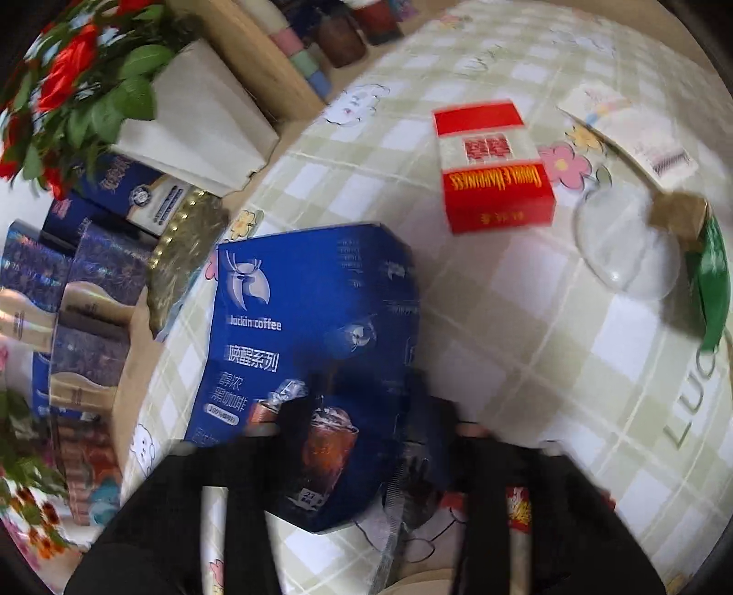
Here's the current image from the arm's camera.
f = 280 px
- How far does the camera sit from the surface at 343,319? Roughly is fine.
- 0.14 meters.
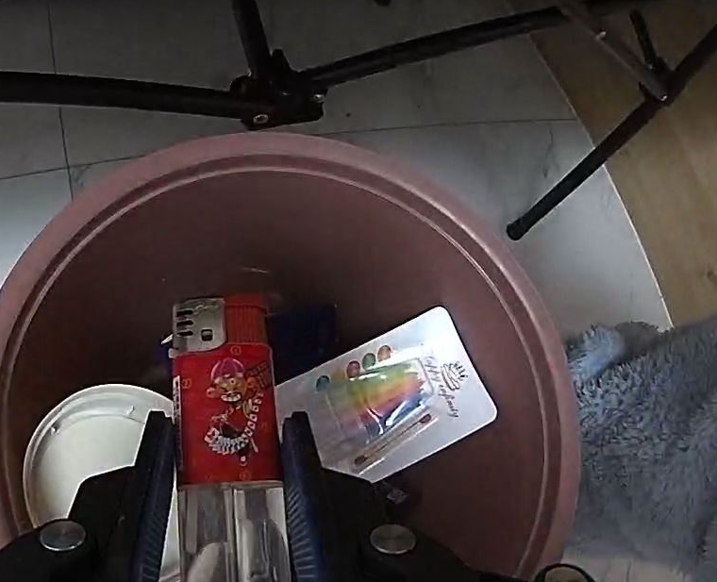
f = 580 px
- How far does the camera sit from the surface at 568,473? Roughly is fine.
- 0.25 meters.
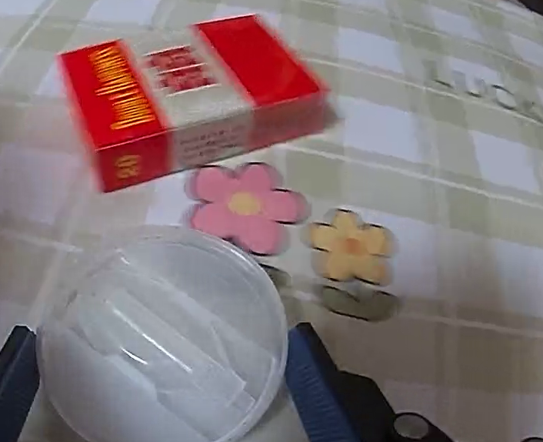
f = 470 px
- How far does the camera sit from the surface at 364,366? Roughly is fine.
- 0.14 meters.
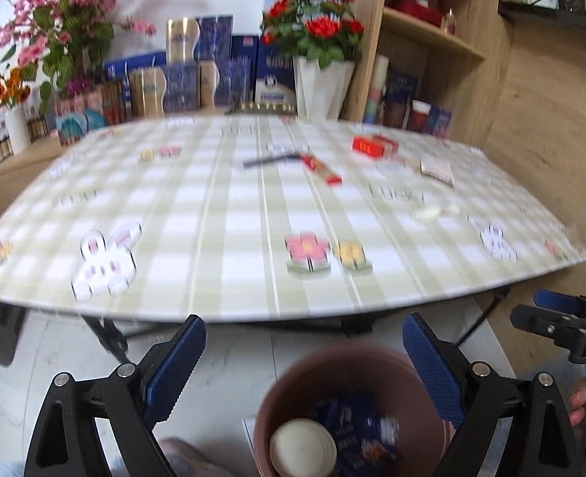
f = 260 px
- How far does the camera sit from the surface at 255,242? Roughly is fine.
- 0.24 meters.
